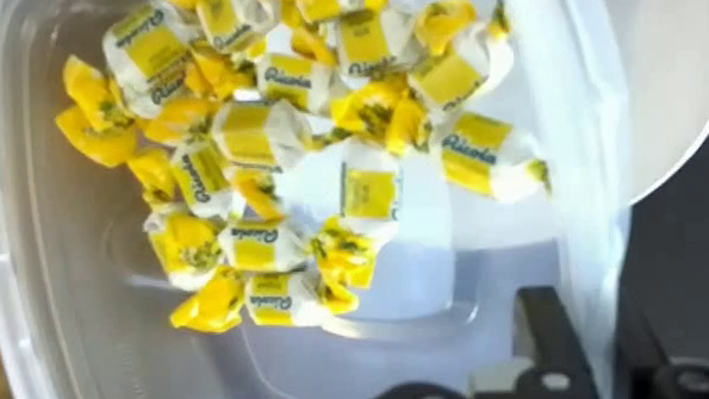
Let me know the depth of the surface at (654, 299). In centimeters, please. 43.3 cm.
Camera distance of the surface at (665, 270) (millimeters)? 418 mm.
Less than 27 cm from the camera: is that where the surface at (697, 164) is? No.
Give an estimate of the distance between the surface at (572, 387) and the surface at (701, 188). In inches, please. 11.1 in.
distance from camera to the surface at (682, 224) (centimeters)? 39.4 cm.
